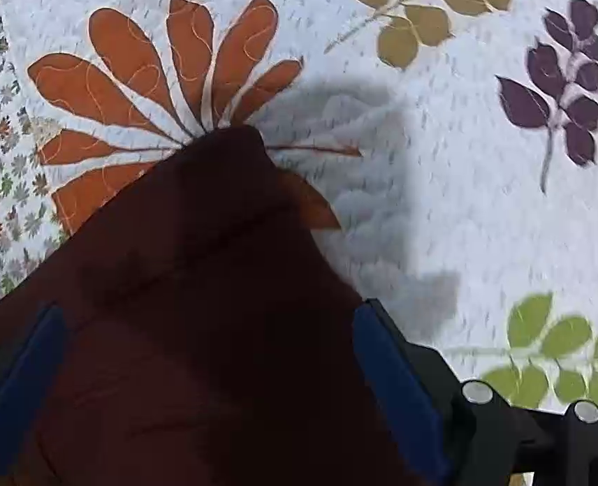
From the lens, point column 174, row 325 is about 7.3 in away.
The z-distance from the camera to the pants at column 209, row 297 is 7.2 in.
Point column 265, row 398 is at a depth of 8.0 in.
